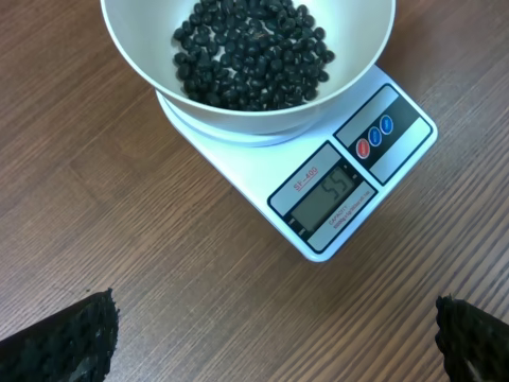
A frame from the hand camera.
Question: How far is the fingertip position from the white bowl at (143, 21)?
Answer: 205 mm

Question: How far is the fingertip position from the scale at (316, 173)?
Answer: 170 mm

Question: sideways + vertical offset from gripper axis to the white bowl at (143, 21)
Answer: left by 89 mm / up by 74 mm

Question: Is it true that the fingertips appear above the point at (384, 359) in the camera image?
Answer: yes

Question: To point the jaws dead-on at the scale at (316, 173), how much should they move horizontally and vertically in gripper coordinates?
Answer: right by 24 mm / down by 28 mm

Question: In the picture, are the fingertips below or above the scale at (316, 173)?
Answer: below

